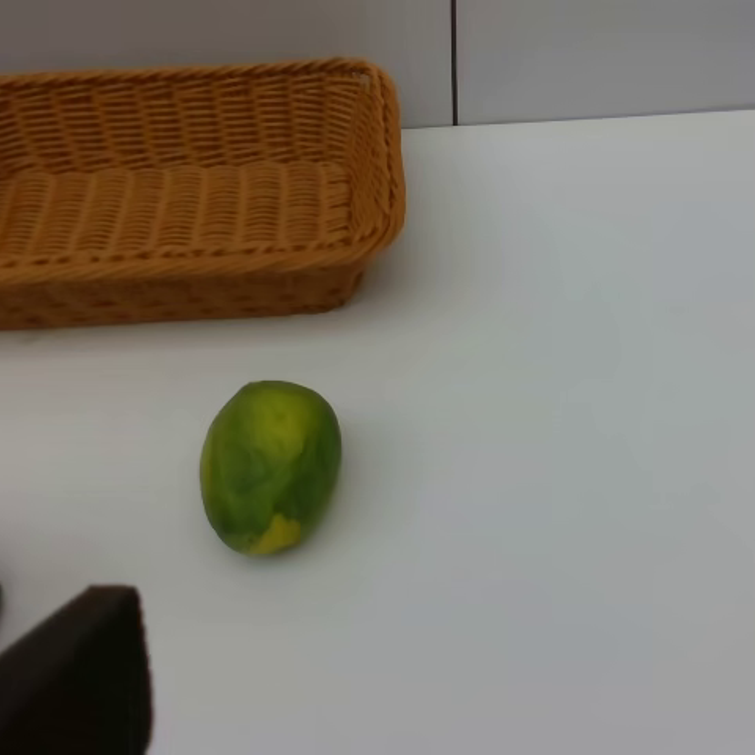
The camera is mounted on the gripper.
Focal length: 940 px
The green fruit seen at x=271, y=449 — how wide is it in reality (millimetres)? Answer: approx. 61 millimetres
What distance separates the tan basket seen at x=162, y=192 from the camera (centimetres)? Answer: approx. 62.2 centimetres
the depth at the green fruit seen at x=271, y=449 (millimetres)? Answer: approx. 410 millimetres
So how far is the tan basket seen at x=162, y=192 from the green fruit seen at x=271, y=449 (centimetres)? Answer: approx. 28.3 centimetres
